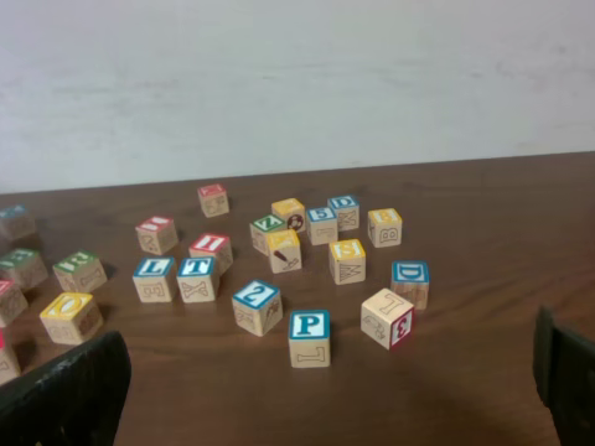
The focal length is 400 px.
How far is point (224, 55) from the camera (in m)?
0.534
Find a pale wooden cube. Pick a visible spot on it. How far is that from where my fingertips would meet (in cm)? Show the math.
Where the fingertips would meet: at (327, 369), depth ≈ 9.5 cm
Pale wooden cube: at (255, 301), depth ≈ 32.5 cm
Ahead = object depth - fingertip depth = 32.5 - 9.5 = 23.0 cm
Right of the fingertips ≈ -5.8 cm
Down from the fingertips ≈ 3.0 cm
Total distance = √(ahead² + right² + down²) = √(23.0² + (-5.8)² + 3.0²) = 23.9 cm
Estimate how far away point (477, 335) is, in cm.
32.4
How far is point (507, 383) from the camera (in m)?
0.284
